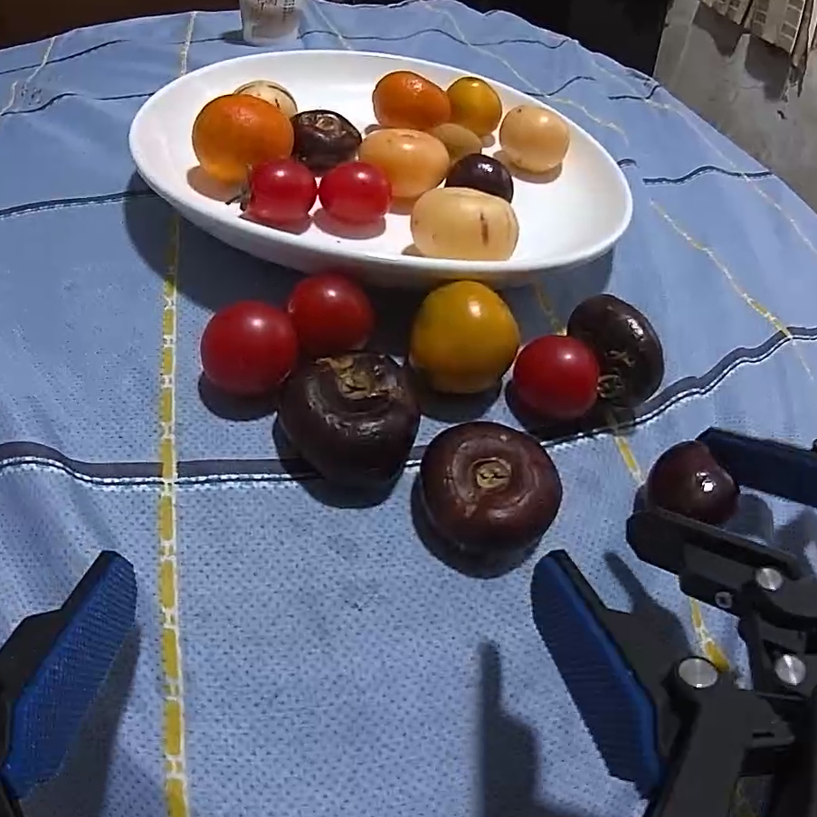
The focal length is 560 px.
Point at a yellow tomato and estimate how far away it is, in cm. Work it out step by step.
Location: (463, 337)
Edges: (441, 393), (486, 285)
Span in the image = sqrt((486 - 441)**2 + (393 - 285)**2) = 117 px
Physical span ~ 3.9 cm
Distance = focal length * physical span / span in the image = 560 * 3.9 / 117 = 18.7 cm
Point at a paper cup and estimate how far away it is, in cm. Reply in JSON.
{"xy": [270, 2], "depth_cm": 41.1}
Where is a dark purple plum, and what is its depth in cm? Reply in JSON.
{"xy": [694, 483], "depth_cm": 14.4}
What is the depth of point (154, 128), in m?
0.24
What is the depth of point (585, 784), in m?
0.11
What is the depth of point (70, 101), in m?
0.34
